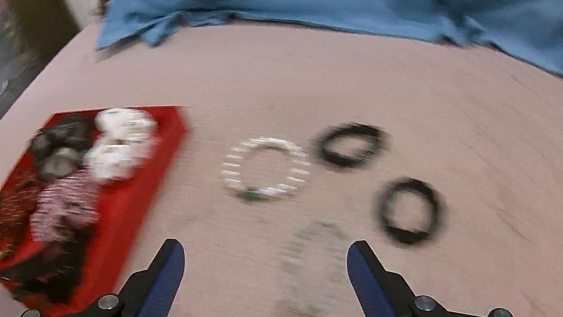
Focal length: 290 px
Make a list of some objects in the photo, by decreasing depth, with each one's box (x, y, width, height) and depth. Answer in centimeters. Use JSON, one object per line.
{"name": "black scrunchie", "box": [29, 113, 66, 69], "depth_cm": 27.3}
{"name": "white scrunchie", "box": [95, 108, 61, 34], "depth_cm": 27.0}
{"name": "black hair tie", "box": [318, 123, 67, 45], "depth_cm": 24.7}
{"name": "white pearl bracelet", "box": [223, 137, 87, 64], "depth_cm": 24.2}
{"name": "pink patterned scrunchie", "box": [30, 168, 69, 74], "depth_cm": 21.6}
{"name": "black hair tie", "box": [377, 178, 65, 67], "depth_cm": 21.4}

